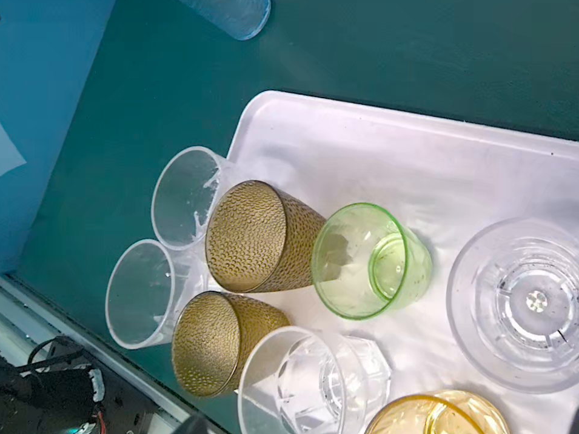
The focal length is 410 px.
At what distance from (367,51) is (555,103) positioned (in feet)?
0.62

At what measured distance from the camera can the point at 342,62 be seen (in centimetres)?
41.4

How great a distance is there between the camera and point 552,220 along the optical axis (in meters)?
0.26

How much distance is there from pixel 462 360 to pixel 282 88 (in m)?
0.32

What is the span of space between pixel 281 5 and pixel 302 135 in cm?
16.9

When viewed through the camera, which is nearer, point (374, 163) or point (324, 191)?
point (374, 163)

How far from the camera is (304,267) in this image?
0.31m

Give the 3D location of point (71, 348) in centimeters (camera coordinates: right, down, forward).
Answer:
(-25.3, 14.7, 57.2)

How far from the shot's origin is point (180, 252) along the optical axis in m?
0.38

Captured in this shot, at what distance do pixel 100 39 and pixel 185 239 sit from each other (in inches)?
18.84

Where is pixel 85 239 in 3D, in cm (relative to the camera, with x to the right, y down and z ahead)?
(-26.3, 2.6, 62.7)

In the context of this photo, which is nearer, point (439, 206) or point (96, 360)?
point (439, 206)

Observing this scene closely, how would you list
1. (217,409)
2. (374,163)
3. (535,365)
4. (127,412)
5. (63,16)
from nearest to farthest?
(535,365) → (374,163) → (217,409) → (127,412) → (63,16)

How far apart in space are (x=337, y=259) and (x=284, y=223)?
48 millimetres

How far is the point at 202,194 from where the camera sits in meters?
0.40

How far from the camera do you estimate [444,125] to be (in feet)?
1.06

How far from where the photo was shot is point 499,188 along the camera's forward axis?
29.1cm

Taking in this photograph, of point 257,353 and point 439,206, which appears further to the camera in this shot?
point 439,206

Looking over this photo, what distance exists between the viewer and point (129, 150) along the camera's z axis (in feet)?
2.00

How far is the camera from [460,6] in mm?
342

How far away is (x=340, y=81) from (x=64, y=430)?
432 mm

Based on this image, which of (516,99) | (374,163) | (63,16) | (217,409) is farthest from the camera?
(63,16)

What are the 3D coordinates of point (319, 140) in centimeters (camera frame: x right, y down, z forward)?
(3.4, -7.2, 40.9)
